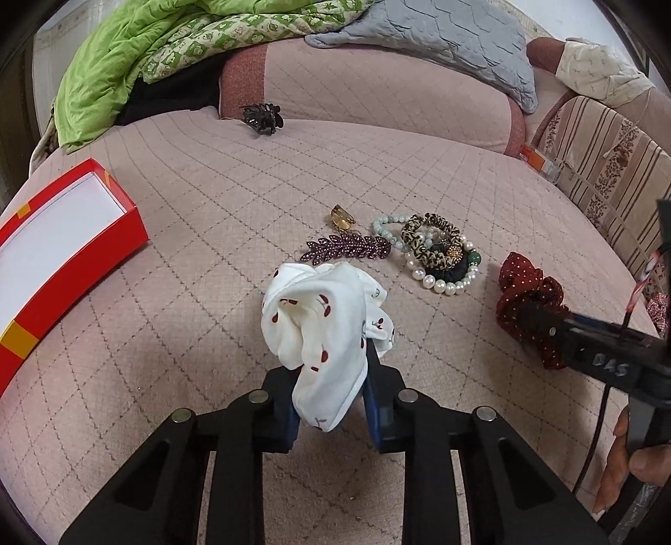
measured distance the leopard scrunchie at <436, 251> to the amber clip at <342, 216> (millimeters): 79
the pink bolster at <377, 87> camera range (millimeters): 416
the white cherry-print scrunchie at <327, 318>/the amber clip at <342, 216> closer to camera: white cherry-print scrunchie
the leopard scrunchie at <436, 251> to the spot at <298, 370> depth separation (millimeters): 87
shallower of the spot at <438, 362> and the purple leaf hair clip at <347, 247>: spot at <438, 362>
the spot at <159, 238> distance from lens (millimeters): 170
